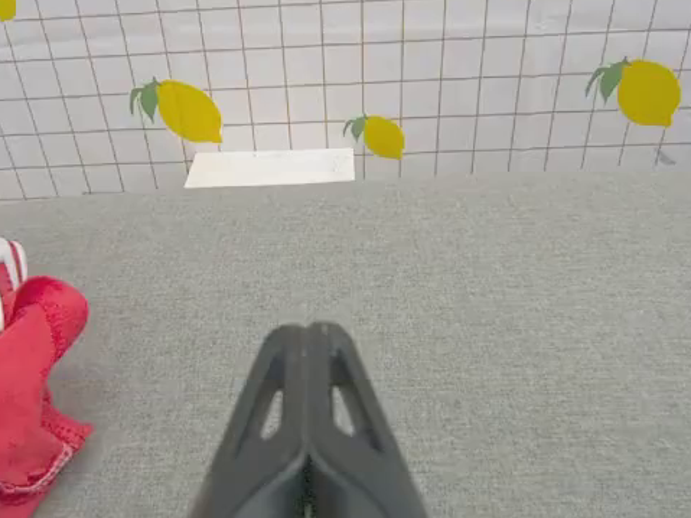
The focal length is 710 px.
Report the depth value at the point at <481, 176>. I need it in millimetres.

457 millimetres

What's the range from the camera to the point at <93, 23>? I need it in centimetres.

85.7 centimetres

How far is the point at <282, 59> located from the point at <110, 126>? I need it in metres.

0.252 metres

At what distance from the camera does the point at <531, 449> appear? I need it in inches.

10.1 inches

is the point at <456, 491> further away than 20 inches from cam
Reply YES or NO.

NO

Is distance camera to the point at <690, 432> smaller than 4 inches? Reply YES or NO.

NO

